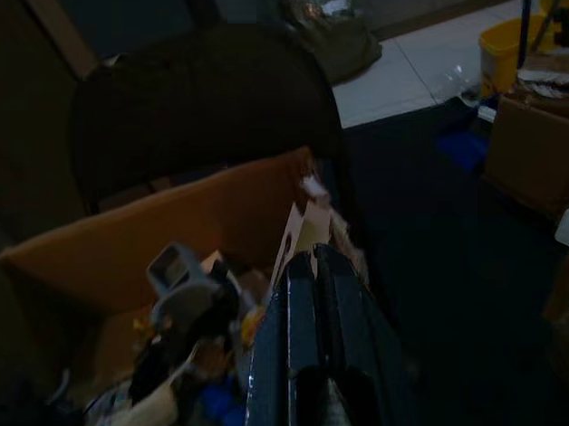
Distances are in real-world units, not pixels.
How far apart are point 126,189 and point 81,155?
8.5 centimetres

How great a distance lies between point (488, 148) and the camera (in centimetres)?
101.5

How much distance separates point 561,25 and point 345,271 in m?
1.153

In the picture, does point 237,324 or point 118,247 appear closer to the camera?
point 237,324

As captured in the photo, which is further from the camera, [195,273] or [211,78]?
[211,78]

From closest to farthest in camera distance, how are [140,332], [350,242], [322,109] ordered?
[350,242], [322,109], [140,332]

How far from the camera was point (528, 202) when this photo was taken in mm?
926

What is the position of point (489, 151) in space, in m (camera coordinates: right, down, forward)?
(0.565, -0.170, 1.009)

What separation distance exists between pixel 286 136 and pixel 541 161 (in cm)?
71.6

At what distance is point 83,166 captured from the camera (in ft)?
1.851

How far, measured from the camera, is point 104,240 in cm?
51.4

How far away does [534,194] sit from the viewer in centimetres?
89.8

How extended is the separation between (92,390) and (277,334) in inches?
21.91

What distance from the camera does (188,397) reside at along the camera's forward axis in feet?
1.066

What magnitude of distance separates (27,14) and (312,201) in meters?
0.651

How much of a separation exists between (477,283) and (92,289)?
0.829 metres

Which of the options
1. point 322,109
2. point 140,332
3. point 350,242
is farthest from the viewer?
point 140,332

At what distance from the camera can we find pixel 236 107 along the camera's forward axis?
47.3 cm

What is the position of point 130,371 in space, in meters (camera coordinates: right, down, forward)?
(-0.214, 0.219, 0.515)

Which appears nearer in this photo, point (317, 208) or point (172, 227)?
point (317, 208)

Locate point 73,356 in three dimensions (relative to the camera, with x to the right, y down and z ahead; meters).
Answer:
(-0.323, 0.221, 0.570)

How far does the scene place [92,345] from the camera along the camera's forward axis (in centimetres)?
57.3

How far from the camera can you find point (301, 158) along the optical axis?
46.5cm
